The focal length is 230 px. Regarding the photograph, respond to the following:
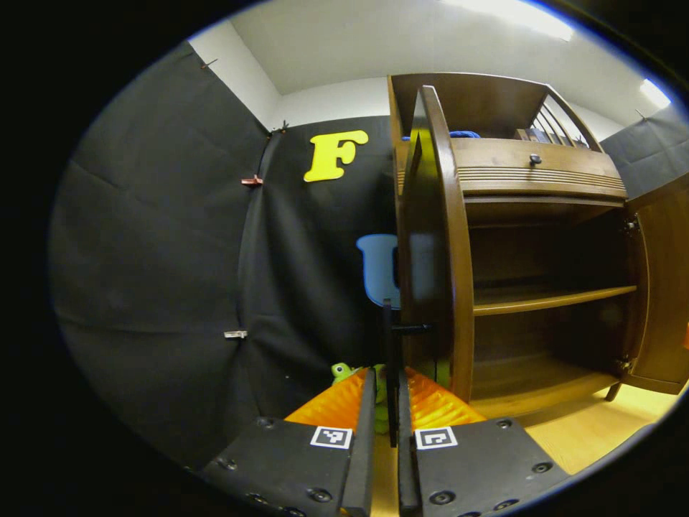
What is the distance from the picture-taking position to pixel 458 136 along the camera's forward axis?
1.354 ft

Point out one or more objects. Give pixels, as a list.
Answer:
- green frog toy (341, 371)

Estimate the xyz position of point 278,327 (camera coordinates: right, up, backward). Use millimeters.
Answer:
(-280, -315, -876)

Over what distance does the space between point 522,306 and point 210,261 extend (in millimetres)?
922

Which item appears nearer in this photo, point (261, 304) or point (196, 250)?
point (196, 250)

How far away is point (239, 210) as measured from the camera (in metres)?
0.906

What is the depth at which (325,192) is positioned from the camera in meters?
0.929

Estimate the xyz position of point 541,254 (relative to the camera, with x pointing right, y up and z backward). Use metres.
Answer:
(0.652, 0.018, -0.561)

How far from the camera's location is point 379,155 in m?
0.914

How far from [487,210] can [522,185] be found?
10.9cm

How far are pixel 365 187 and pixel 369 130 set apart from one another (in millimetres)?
379

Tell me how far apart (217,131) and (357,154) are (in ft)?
2.118

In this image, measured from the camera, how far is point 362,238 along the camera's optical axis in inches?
34.24

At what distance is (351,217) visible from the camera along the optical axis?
0.891 m

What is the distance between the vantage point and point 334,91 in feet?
3.744

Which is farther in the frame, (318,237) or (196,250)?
(318,237)

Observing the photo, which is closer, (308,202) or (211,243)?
(211,243)

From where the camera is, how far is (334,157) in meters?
0.952
